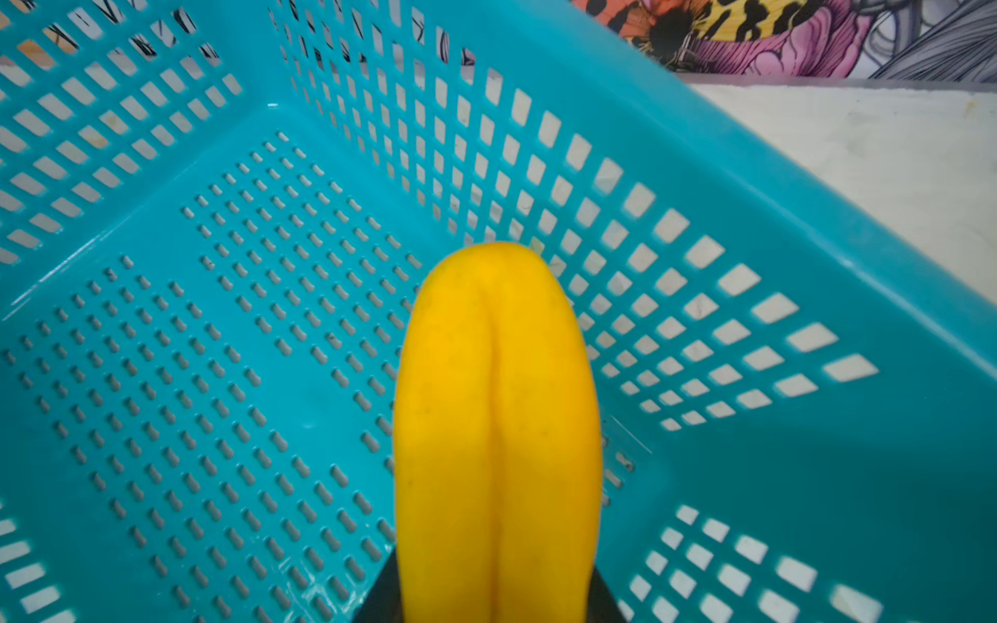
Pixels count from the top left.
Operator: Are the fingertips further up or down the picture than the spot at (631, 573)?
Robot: up
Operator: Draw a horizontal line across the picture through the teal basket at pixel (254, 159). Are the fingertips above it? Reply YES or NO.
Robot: NO
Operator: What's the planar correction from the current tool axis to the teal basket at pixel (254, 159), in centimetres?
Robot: 12.7 centimetres left and 8.0 centimetres up
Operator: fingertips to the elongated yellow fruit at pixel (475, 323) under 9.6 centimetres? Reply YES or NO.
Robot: YES
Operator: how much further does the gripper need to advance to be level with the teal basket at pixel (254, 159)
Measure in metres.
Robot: 0.151 metres
